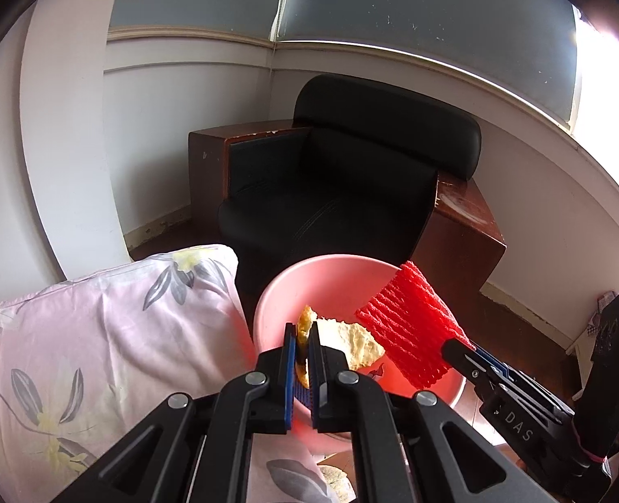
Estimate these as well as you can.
which is deeper the point at (308, 343) or the point at (328, 104) Answer: the point at (328, 104)
which is deeper the point at (249, 391) or the point at (486, 342) Answer: the point at (486, 342)
which is deeper the point at (393, 170) or the point at (308, 320) Answer: the point at (393, 170)
depth from camera for the point at (320, 258) Answer: around 29.8cm
I need the actual distance from the point at (320, 258) to the point at (486, 342), not the on-screen one. Answer: around 105.3cm
Can you estimate how far the point at (249, 391) is from the point at (393, 170)? Answer: around 94.0cm
Could you work out the distance between the point at (308, 343) and the point at (328, 104)? Answer: around 108.3cm
